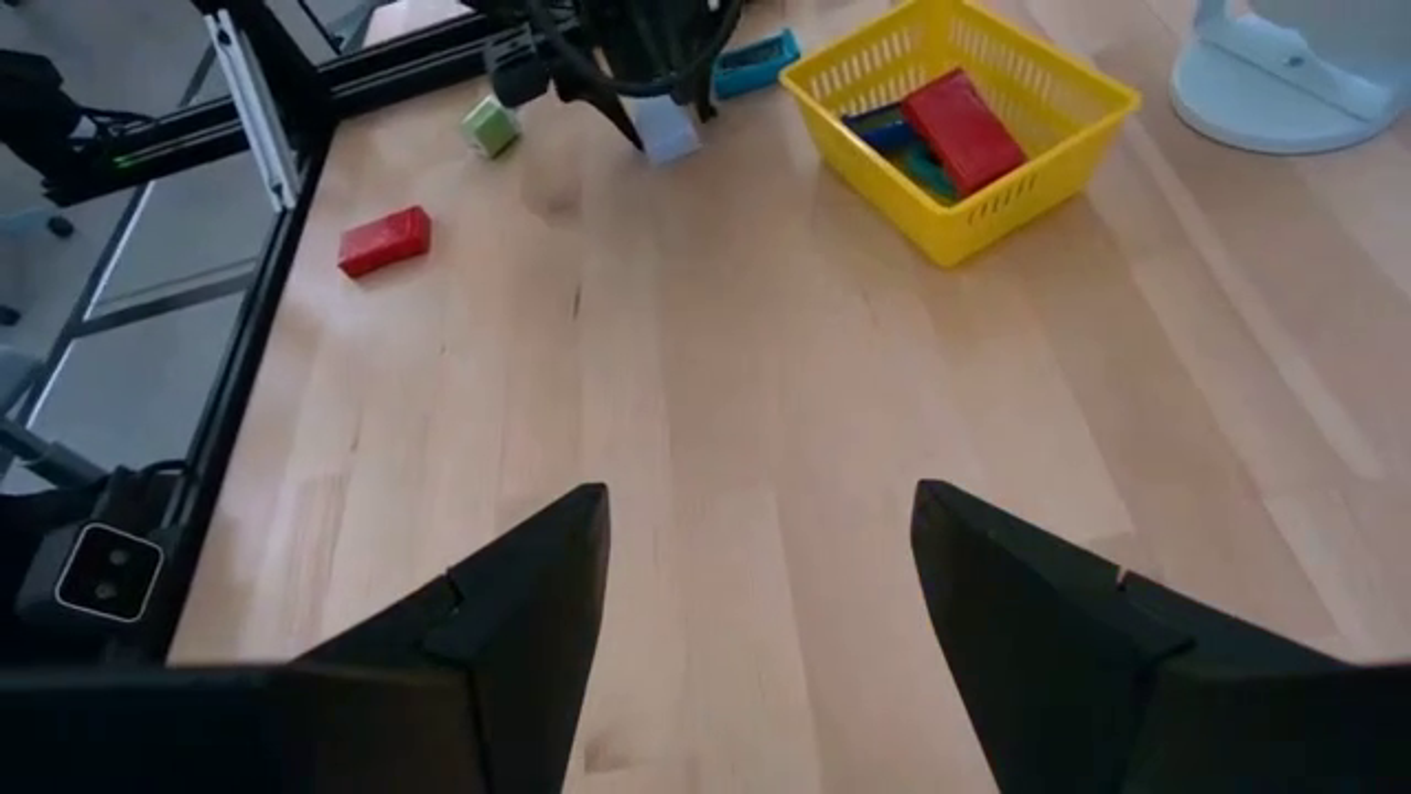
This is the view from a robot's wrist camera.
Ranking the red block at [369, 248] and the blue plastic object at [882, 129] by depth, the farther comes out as the red block.
